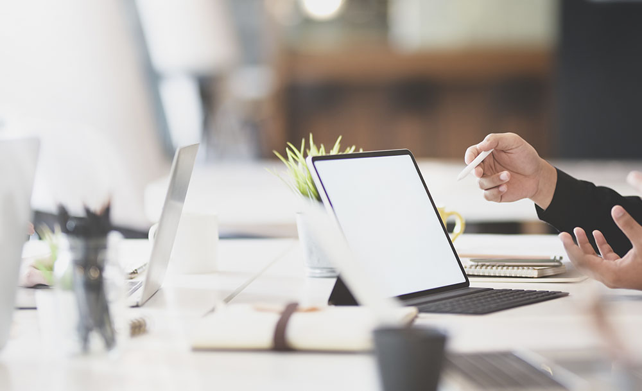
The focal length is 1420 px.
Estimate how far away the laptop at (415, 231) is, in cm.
188.1
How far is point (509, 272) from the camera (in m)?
2.013
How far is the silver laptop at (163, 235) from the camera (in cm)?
186.6
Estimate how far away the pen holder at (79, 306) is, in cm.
161.1
